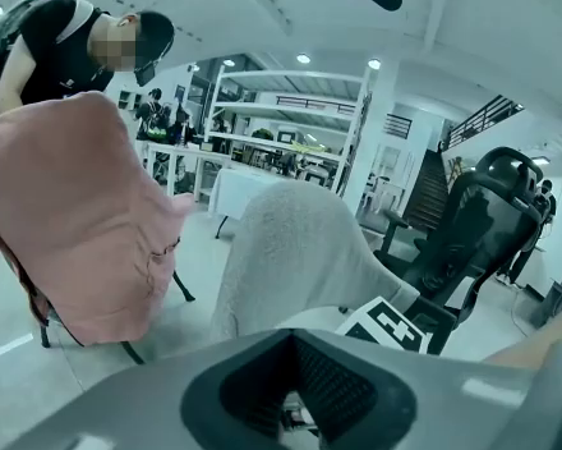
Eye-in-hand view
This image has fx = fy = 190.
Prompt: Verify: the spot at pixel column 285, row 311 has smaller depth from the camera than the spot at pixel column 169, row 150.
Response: Yes

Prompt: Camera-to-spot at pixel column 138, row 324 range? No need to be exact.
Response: 434 mm

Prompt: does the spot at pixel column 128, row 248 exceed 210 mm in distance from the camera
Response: Yes

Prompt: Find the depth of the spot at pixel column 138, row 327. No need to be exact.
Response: 433 mm

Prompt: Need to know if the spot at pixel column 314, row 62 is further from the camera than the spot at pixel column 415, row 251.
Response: Yes

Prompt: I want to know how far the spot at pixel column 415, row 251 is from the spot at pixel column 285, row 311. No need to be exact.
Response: 2309 mm

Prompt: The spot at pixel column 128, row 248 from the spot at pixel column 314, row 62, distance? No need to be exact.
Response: 7334 mm

